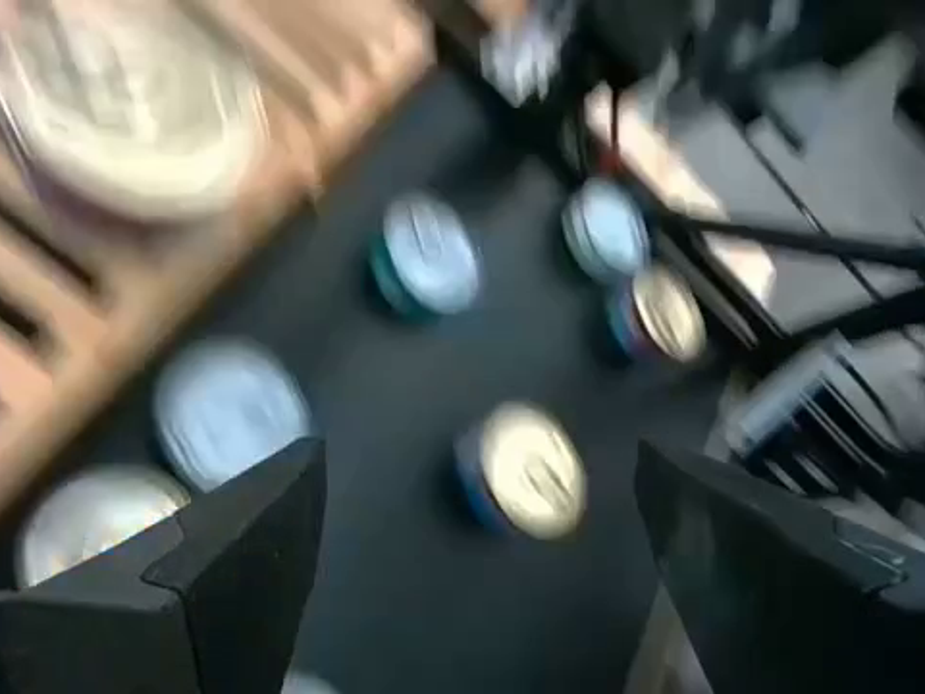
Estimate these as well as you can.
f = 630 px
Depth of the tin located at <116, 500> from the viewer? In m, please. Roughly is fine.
Approx. 0.31 m

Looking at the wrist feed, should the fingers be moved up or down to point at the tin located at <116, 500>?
Down

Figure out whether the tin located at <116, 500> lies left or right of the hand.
Left

